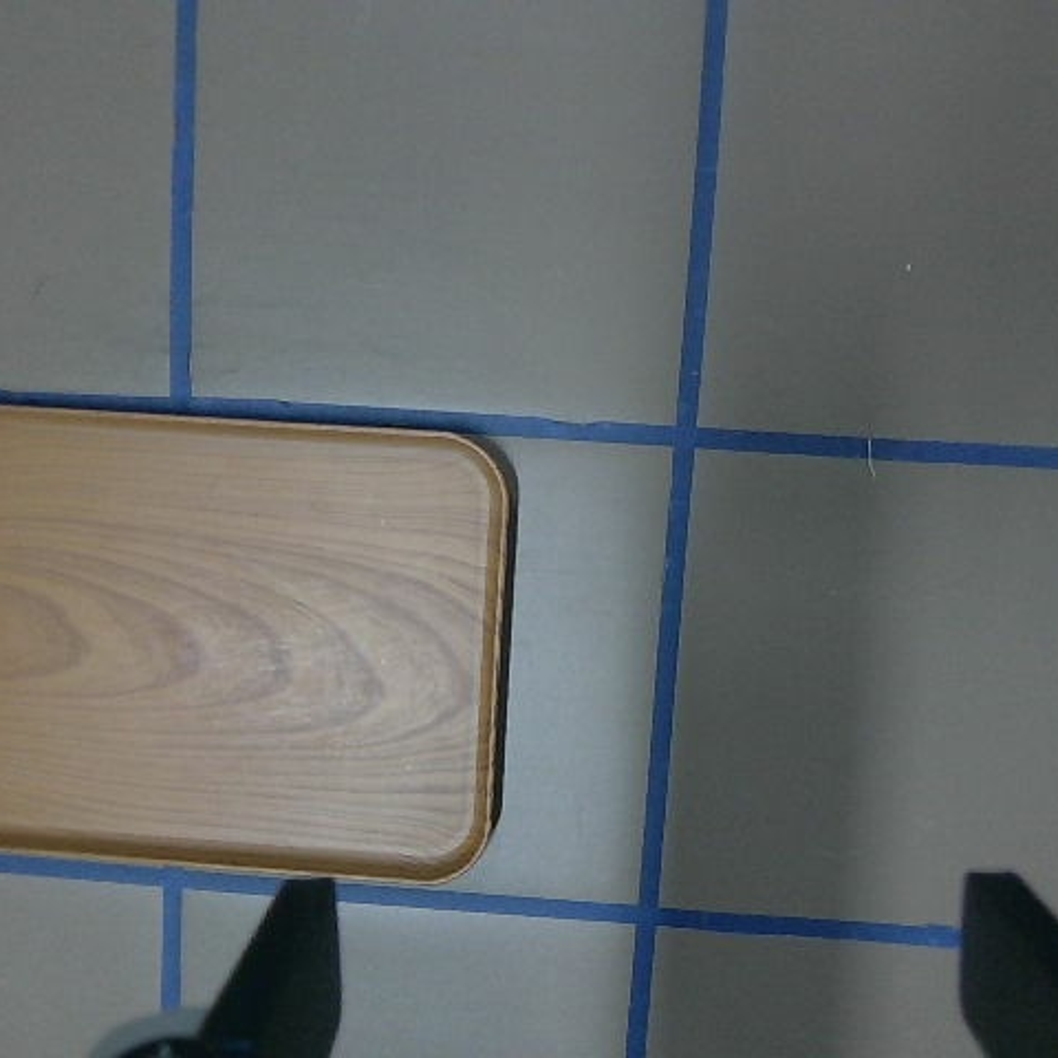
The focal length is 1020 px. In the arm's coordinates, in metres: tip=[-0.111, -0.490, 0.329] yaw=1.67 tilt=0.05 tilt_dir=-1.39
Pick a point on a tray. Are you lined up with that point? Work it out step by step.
Tray: pixel (177, 640)
Where the gripper would land: (623, 574)
Gap right in the picture ≈ -0.221 m
Gap up in the picture ≈ -0.031 m
Picture right, in the arm's axes = (cos(yaw), sin(yaw)) = (cos(1.67), sin(1.67)) = (-0.099, 0.995)
Picture up, in the arm's axes = (-sin(yaw), cos(yaw)) = (-0.995, -0.099)
Move = gap right × picture right + gap up × picture up = -0.221 × (-0.099, 0.995) + (-0.031) × (-0.995, -0.099) = (0.053, -0.217) m
New position = tip + move = (-0.111, -0.490) + (0.053, -0.217) = (-0.058, -0.707) m
Length of the move = √(0.053² + (-0.217)²) = 0.223 m
Lined up (within 0.02 m)? 0.223 ≥ 0.02, so no
